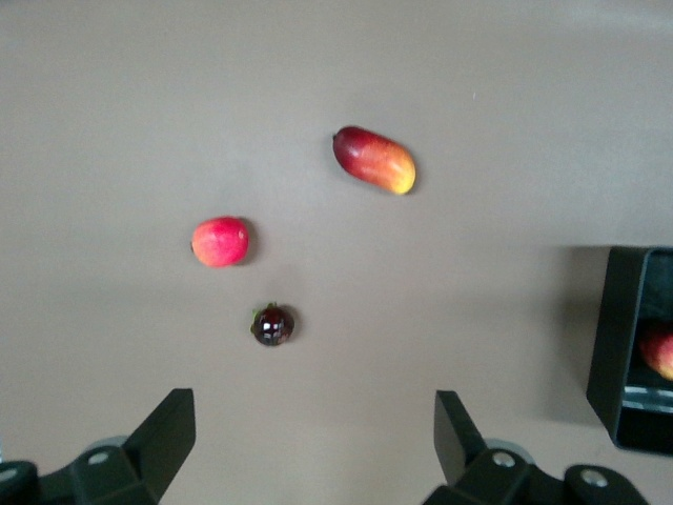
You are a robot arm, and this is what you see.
the smooth red fruit at (370,157) how wide
~0.060 metres
wondering how long the smooth red fruit at (370,157) is
~0.114 metres
distance camera the smooth red fruit at (370,157)
~0.521 metres
I'm wondering how far the box at (615,367) is from the smooth red fruit at (370,157).
~0.400 metres
